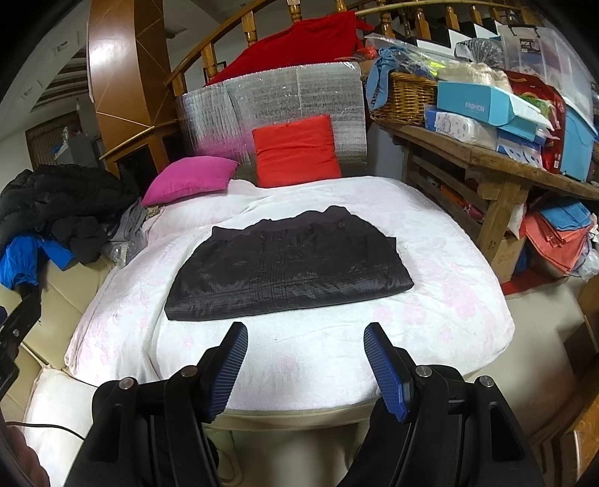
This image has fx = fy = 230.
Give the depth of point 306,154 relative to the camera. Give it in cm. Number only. 102.0
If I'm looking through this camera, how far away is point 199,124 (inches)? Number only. 40.3
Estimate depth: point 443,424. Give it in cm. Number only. 4.7
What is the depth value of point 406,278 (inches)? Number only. 16.3
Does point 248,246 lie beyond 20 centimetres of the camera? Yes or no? Yes.
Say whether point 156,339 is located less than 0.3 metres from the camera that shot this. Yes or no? No.
